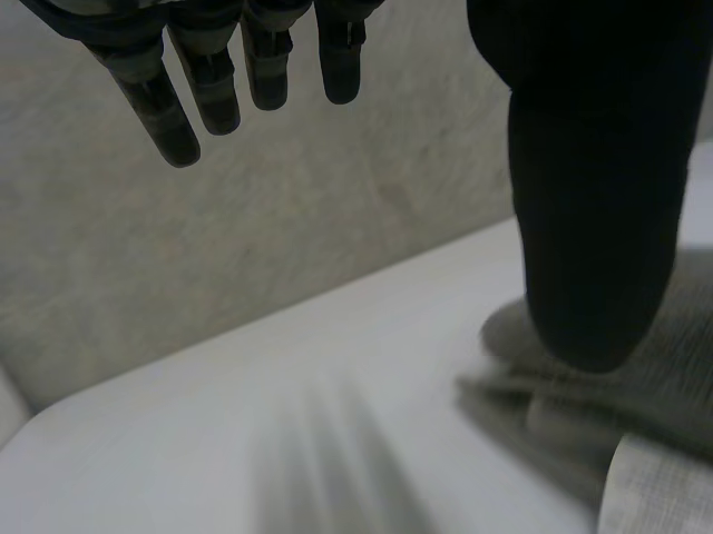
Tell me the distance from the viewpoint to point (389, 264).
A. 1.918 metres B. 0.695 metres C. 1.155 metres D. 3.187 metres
B
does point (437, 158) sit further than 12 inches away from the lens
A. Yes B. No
A
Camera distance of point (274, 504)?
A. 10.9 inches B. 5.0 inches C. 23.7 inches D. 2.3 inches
A
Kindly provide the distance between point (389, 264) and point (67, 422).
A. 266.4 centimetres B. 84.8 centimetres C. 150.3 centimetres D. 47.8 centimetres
D
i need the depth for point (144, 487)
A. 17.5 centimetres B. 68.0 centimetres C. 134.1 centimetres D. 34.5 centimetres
D
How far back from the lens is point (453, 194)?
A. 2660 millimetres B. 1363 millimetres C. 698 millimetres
C
